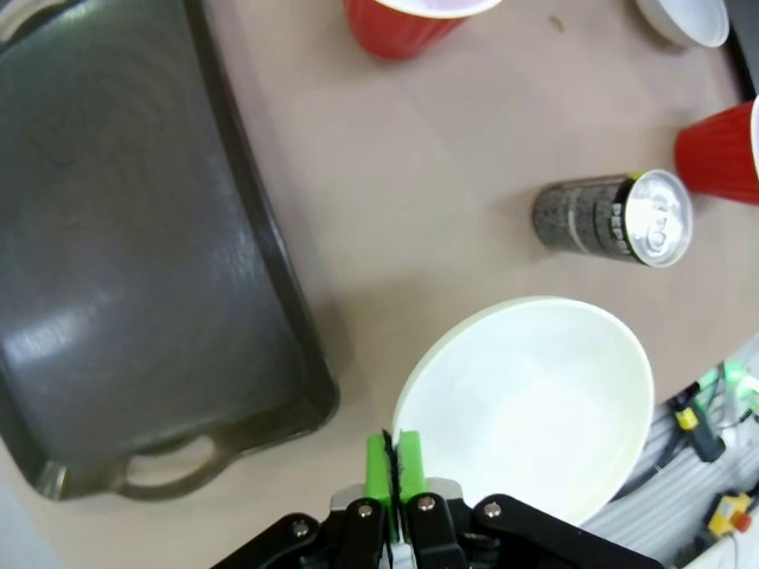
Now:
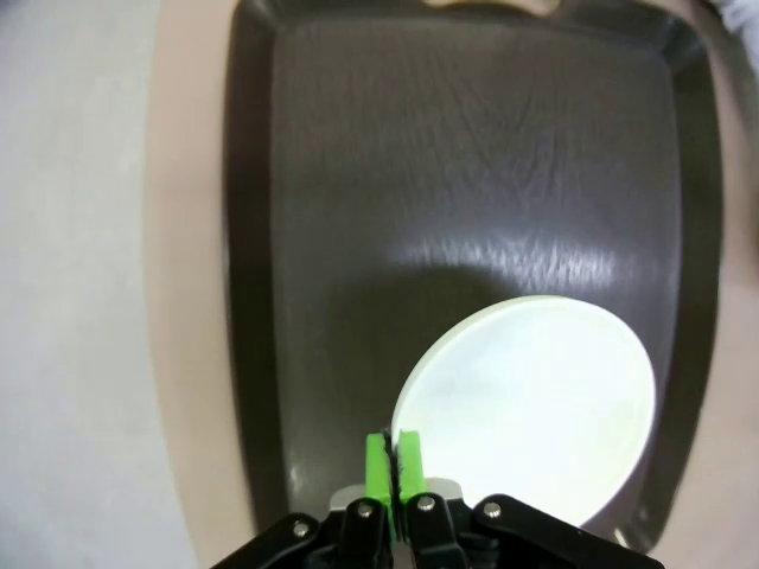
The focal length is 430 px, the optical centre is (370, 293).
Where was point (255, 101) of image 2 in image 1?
out of view
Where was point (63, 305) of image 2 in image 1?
out of view
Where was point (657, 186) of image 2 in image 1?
[176, 17]
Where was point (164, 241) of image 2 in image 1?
out of view
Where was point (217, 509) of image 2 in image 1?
out of view
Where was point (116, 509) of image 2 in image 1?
out of view
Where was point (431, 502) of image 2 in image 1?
on the gripper
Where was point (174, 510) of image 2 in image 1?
out of view
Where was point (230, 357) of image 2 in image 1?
out of view
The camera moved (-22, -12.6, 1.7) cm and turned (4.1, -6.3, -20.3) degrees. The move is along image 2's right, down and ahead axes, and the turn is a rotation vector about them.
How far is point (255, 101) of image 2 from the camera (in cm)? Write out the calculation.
In image 1: out of view, so can't triangulate
Depth ≈ 21.4 cm
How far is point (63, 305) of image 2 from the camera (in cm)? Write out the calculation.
In image 1: out of view, so can't triangulate
Depth ≈ 23.1 cm
